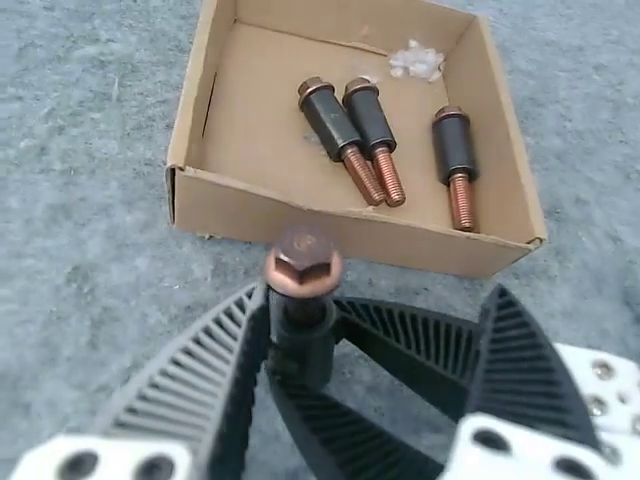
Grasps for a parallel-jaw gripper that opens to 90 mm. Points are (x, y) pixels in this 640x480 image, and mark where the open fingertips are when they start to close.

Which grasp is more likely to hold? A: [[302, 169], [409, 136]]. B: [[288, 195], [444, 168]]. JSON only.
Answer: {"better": "A", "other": "blocked"}

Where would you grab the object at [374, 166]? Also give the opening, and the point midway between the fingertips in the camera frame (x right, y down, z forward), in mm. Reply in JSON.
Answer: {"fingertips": [[298, 153], [405, 146]], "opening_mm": 61, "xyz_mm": [18, -48, 235]}

